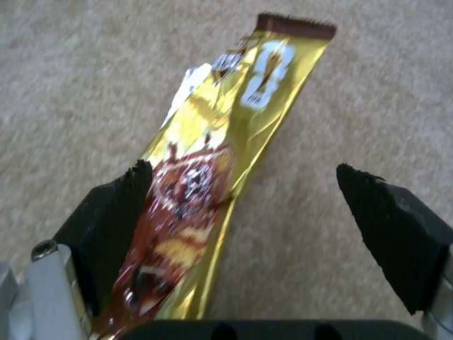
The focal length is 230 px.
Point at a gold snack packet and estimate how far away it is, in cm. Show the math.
Location: (203, 155)
Edges: (147, 148), (241, 192)
Span in pixels = sqrt((241 - 147)^2 + (192 - 148)^2) = 104 px
True span ≈ 5.9 cm
Distance = focal length * true span / span in pixels = 230 * 5.9 / 104 = 13.0 cm
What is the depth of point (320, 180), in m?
0.152
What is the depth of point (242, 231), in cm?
13.0
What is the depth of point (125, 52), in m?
0.174
